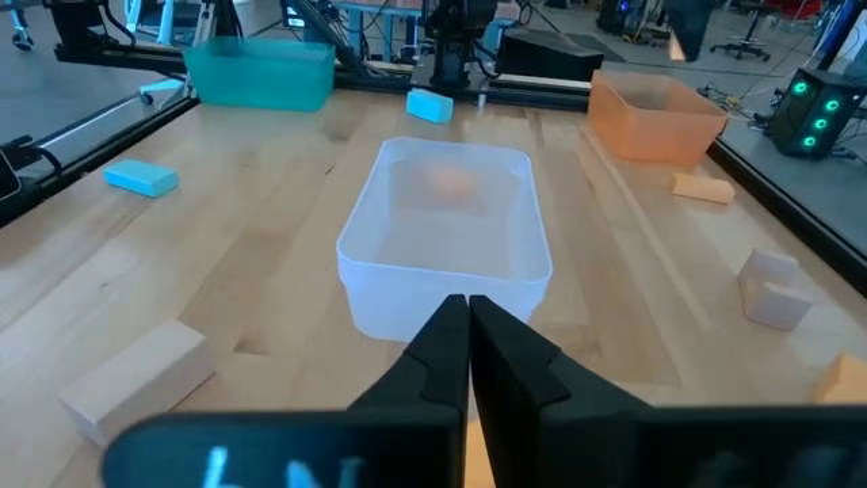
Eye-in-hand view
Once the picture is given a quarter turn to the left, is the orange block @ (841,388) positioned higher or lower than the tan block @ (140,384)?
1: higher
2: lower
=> 1: higher
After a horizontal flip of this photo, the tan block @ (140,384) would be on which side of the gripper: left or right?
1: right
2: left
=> 1: right
